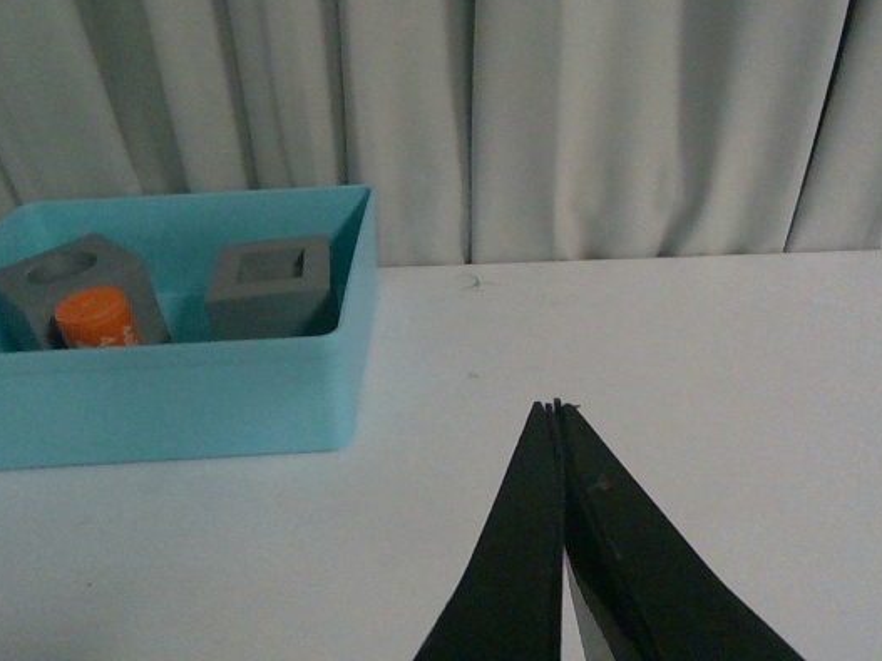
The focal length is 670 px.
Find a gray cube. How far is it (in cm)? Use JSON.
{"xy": [268, 292], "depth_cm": 48.6}
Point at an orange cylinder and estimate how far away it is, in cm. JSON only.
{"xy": [94, 318], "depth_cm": 46.2}
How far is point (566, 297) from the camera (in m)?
0.624
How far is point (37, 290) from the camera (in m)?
0.494
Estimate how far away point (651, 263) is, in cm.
67.2
